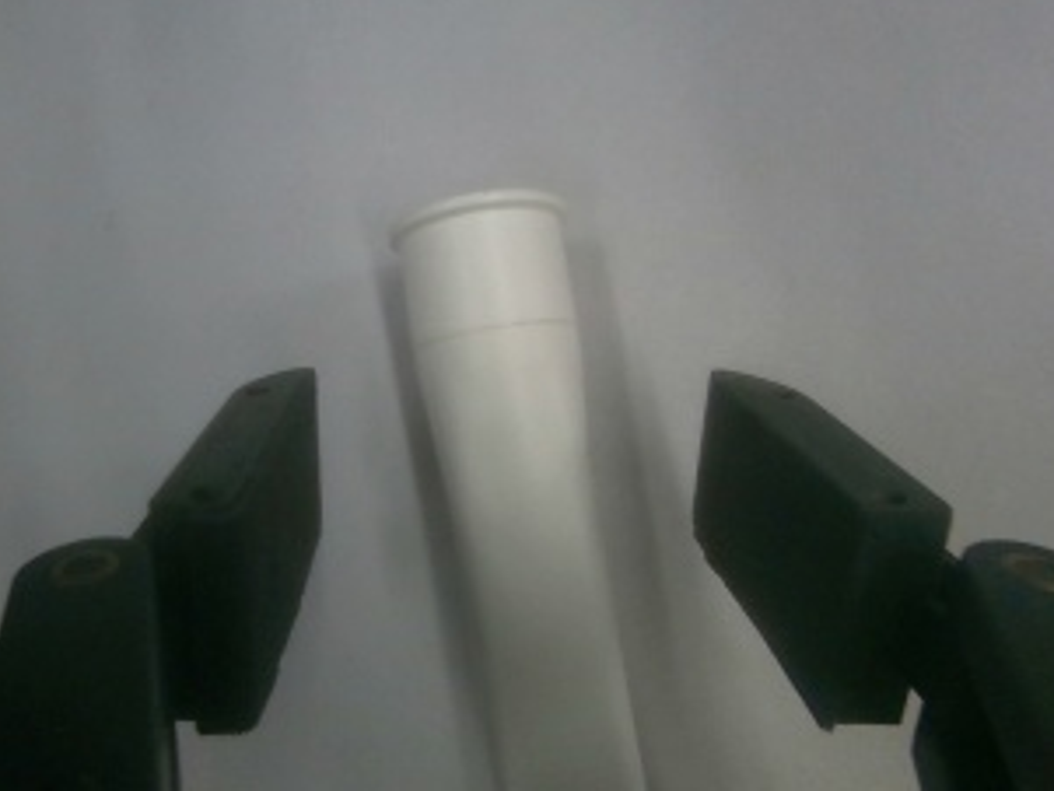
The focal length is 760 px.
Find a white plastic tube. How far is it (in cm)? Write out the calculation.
Pixel: (481, 246)
Endpoints: (451, 506), (590, 486)
Apparent span = √((590 − 451)² + (506 − 486)²) = 140 px
True span ≈ 1.9 cm
Distance from the camera = focal length × true span / apparent span = 760 × 1.9 / 140 = 10.3 cm
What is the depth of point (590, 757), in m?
0.097
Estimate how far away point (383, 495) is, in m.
0.123
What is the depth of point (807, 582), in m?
0.073
